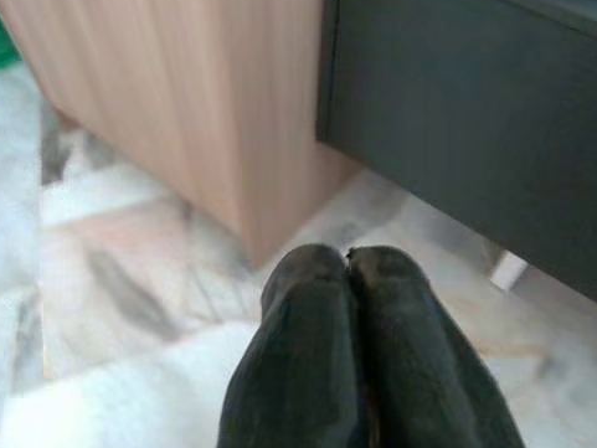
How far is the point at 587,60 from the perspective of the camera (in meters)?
0.468

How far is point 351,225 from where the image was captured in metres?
0.995

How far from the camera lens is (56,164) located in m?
1.081

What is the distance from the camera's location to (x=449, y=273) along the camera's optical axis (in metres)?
0.930

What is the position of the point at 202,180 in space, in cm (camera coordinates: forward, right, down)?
(81.8, -15.4, -6.9)

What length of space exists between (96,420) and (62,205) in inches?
17.47

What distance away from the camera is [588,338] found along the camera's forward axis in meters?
0.857

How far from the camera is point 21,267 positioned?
0.939m

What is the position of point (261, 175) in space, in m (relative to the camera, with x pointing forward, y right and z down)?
(0.762, -0.056, -0.072)

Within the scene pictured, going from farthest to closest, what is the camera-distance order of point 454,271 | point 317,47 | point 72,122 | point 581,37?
point 72,122, point 454,271, point 317,47, point 581,37

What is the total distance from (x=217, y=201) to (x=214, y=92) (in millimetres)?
251

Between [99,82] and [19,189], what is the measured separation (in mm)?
360

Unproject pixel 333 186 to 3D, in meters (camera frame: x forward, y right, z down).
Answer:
(1.003, 0.069, -0.073)

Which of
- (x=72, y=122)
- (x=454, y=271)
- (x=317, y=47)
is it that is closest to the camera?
(x=317, y=47)

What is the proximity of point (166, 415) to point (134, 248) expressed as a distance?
1.062 feet

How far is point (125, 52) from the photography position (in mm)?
704

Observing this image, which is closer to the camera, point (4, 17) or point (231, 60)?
point (231, 60)

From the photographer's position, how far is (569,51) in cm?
47.4

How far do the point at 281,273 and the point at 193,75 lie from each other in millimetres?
590

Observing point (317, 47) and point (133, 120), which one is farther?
point (133, 120)

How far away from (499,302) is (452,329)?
2.977ft

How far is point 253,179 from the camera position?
753 mm

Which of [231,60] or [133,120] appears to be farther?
[133,120]
